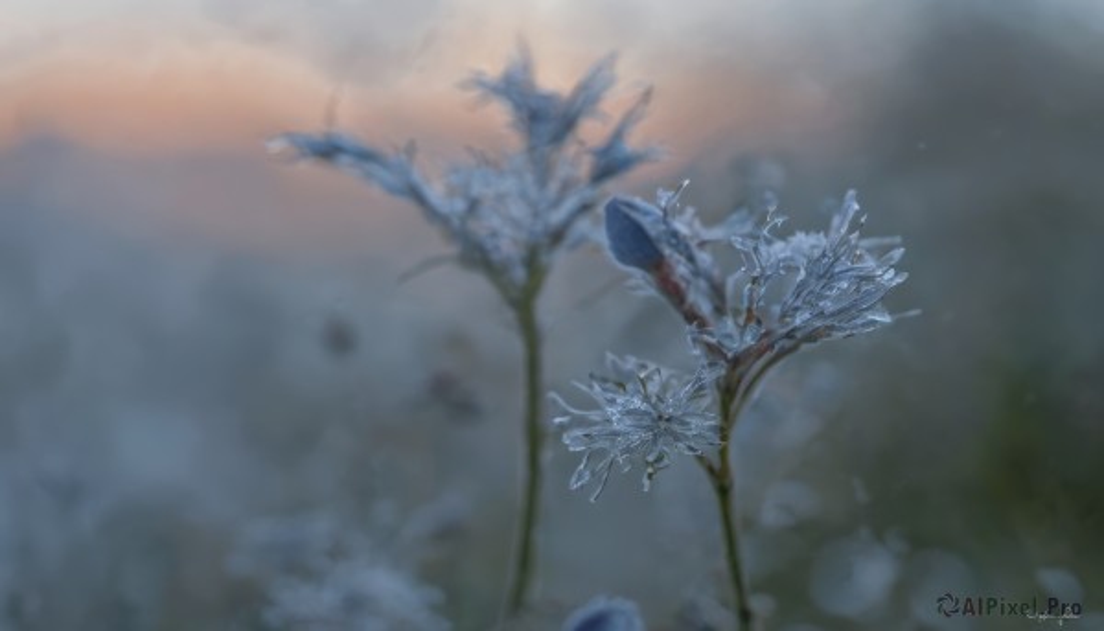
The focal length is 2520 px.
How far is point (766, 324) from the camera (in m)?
0.283
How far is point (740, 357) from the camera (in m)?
0.282
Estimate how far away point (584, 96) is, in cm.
35.1
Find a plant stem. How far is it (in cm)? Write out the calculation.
Location: (529, 451)
Opposite edges: (514, 613), (536, 289)
Apparent size = sqrt((536 - 514)^2 + (613 - 289)^2) = 325 px
Real size: about 4.3 cm
Depth = focal length * real size / apparent size = 2520 * 4.3 / 325 = 33.3 cm
